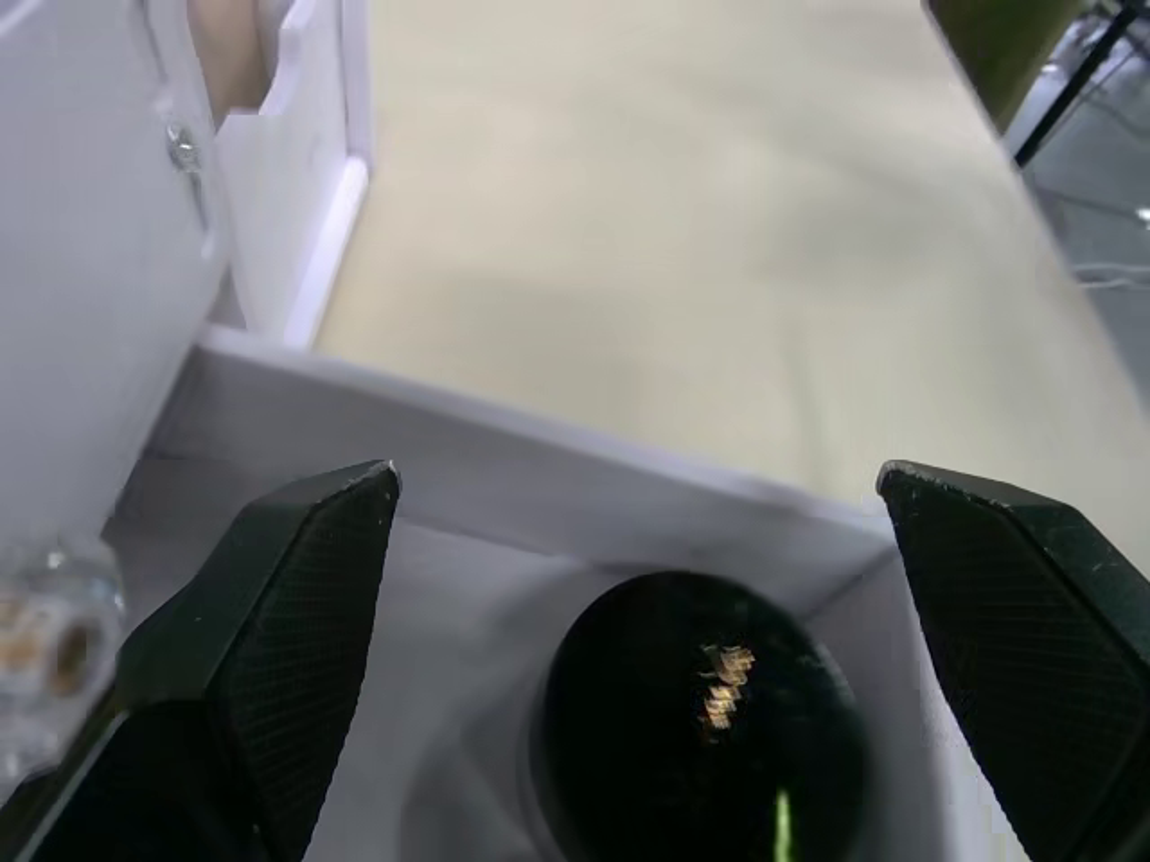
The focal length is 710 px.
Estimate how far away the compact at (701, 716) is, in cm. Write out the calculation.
Real size ≈ 4.6 cm
Edges: (543, 716), (858, 716)
Apparent size = 858 - 543 = 315 px
Depth = focal length · real size / apparent size = 710 · 4.6 / 315 = 10.4 cm
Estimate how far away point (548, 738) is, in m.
0.101
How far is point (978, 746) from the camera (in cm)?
7.2
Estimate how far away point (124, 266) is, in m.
0.089
